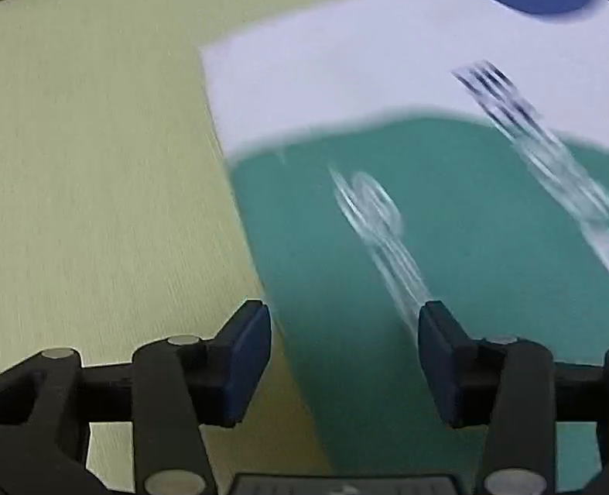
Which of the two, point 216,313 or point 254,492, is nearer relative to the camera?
point 254,492

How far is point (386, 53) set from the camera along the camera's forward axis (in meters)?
0.259

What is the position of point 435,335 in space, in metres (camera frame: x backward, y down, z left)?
(-0.125, 0.019, -0.028)

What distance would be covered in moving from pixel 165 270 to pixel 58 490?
0.166 m

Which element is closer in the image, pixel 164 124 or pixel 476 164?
pixel 476 164

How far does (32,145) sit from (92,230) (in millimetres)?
74

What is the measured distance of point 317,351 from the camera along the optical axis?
188 millimetres

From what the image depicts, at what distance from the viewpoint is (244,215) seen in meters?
0.223

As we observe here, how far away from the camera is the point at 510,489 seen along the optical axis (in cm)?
6.1

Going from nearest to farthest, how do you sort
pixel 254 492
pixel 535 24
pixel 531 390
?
pixel 254 492, pixel 531 390, pixel 535 24

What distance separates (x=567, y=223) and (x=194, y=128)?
0.168 m

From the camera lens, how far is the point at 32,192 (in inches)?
10.00

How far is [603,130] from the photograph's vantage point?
0.223m

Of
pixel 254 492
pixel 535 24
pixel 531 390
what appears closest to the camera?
pixel 254 492

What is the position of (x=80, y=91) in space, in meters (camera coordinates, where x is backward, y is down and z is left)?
(-0.291, -0.081, 0.122)

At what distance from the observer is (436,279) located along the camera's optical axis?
0.640ft

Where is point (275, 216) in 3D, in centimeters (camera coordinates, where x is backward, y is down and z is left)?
(-21.9, -1.2, 1.1)

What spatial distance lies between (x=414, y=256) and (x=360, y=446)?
0.069m

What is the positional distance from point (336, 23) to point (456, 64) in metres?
0.065

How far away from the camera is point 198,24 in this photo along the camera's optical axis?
12.23 inches

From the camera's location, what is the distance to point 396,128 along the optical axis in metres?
0.234

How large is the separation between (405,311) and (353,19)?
0.160 meters
